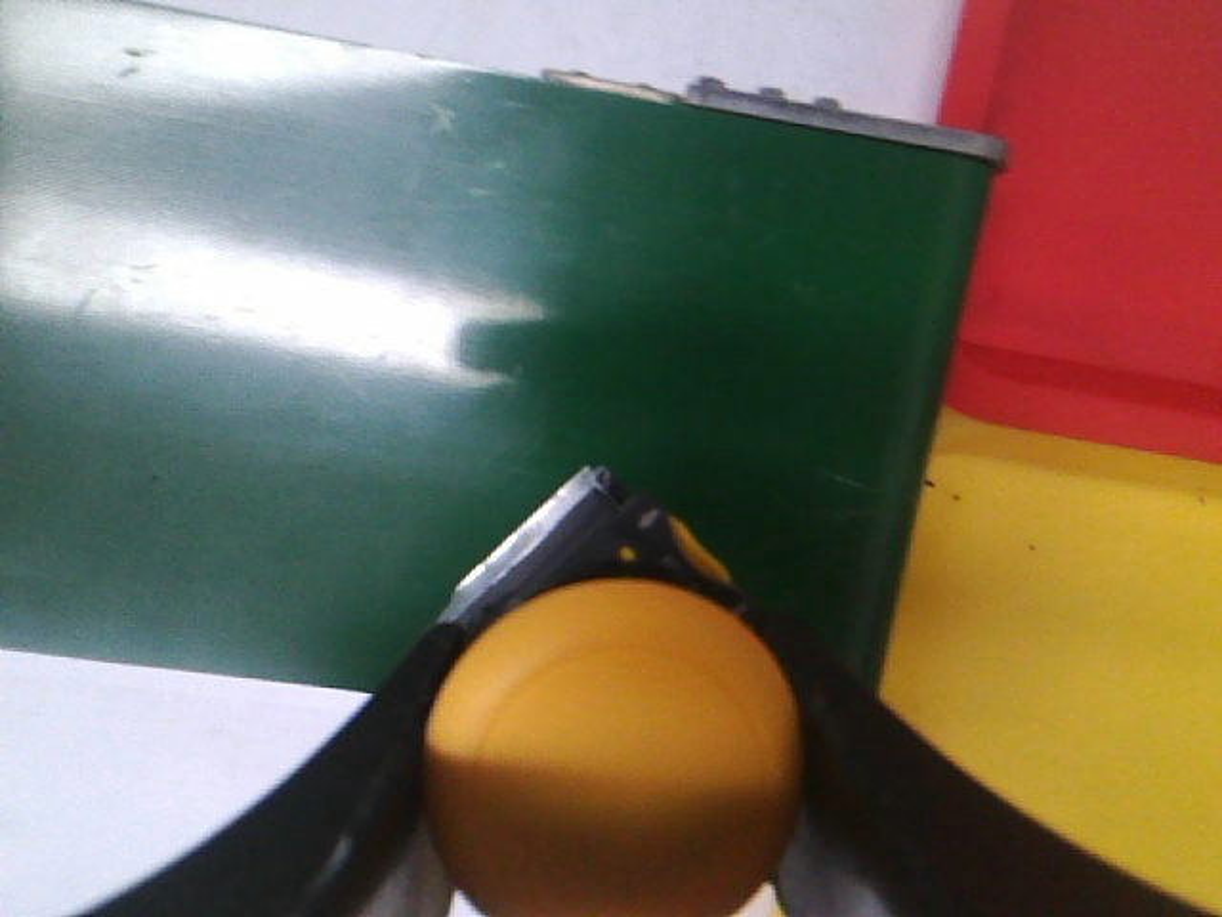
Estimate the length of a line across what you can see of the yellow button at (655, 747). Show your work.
Physical size ≈ 3.5 cm
Opposite edges: (426, 747), (799, 747)
Apparent size = 799 - 426 = 373 px
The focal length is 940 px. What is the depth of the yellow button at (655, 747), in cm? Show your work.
Distance = focal length × physical size / apparent size = 940 × 3.5 / 373 = 8.8 cm
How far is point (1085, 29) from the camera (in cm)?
28.9
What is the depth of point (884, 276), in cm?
22.2
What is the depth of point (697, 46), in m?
0.28
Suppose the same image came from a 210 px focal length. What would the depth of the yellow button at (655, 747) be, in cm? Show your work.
Distance = focal length × physical size / apparent size = 210 × 3.5 / 373 = 2.0 cm
